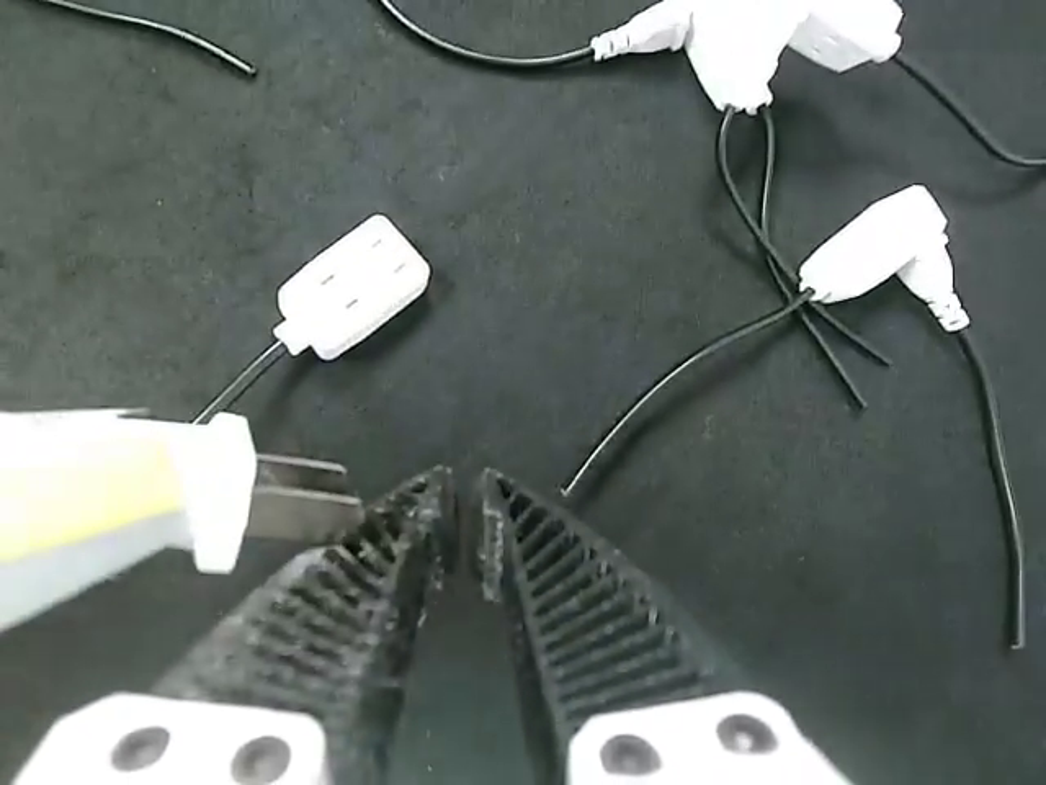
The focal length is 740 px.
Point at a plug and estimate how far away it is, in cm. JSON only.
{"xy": [371, 273], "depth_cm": 26.3}
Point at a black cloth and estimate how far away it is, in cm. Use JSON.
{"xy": [829, 538], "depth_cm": 28.4}
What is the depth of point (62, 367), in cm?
26.6
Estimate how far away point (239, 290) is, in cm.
27.8
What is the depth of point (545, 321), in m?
0.288
